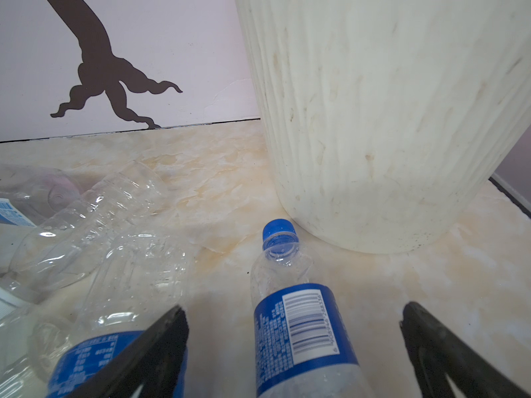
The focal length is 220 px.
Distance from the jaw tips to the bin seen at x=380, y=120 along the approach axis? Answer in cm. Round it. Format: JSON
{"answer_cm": 7}
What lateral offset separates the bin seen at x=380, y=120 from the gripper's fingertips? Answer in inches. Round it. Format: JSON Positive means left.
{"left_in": -2}
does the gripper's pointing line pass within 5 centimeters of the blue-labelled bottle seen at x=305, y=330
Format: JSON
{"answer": true}
